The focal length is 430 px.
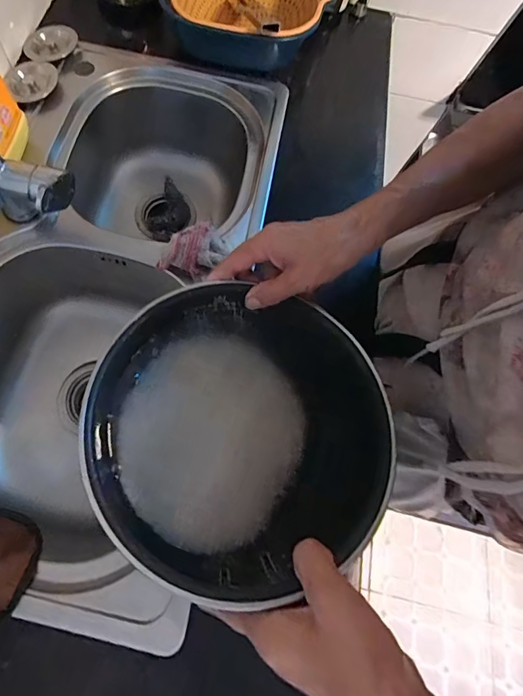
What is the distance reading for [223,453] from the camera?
0.423 m

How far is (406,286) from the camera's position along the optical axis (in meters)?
0.445

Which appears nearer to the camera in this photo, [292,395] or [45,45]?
[292,395]

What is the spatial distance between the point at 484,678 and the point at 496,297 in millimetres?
1336

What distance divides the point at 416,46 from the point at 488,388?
2.657 feet

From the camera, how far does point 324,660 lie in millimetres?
277

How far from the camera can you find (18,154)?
0.489 m

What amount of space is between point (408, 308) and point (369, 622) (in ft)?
0.846

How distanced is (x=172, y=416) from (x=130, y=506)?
0.079 metres

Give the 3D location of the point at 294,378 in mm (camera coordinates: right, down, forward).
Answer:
(30, 25, 459)

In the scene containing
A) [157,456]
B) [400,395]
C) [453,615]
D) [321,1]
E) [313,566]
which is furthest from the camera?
[453,615]

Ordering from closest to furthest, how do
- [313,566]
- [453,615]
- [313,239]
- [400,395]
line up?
1. [313,566]
2. [313,239]
3. [400,395]
4. [453,615]

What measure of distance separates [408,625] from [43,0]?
160.1 centimetres

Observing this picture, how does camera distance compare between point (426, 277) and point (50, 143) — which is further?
point (50, 143)

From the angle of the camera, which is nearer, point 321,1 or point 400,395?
point 400,395

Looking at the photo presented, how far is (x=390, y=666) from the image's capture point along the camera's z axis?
0.901 feet

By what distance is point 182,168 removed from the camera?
735 mm

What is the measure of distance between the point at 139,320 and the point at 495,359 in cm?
26.9

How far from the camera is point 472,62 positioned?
32.12 inches

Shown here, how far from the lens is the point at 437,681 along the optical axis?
1.262 metres

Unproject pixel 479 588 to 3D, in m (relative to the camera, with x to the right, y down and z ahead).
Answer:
(0.559, 0.605, 1.373)

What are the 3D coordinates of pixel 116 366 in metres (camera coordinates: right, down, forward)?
(-0.134, 0.013, 0.388)

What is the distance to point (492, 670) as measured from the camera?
133.4 centimetres
